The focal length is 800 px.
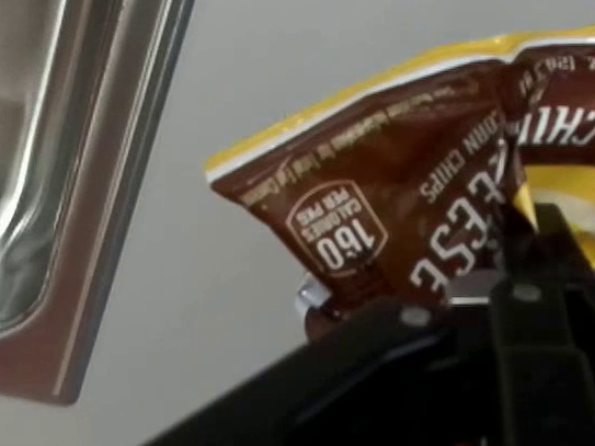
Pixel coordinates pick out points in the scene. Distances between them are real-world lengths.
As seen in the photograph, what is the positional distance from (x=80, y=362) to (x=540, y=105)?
0.401m

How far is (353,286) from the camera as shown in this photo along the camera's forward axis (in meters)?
0.165

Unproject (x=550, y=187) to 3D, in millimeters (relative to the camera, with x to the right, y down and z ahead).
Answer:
(51, -7, 156)

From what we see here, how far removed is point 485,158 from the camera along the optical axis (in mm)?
156

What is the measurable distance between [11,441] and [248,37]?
29.5 cm

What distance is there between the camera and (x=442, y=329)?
0.117 metres

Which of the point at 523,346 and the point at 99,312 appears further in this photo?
the point at 99,312

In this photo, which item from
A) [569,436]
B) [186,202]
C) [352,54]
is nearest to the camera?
[569,436]

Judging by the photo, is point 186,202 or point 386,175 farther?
point 186,202

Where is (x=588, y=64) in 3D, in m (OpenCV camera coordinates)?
(0.057, -0.031, 0.149)

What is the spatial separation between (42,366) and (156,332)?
70 millimetres

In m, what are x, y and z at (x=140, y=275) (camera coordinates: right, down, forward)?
(-0.088, 0.029, 0.470)

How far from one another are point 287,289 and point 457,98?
332 millimetres

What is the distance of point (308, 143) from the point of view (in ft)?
0.521

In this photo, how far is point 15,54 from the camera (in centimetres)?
50.7

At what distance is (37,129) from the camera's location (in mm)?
524

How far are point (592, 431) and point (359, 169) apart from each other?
0.084 metres

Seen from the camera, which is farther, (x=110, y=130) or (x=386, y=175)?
(x=110, y=130)

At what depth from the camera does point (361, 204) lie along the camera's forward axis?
0.529 feet

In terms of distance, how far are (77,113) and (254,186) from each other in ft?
1.093

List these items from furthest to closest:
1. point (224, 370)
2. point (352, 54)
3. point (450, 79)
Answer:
point (224, 370)
point (352, 54)
point (450, 79)

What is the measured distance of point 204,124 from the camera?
1.402 ft

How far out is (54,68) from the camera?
1.654ft
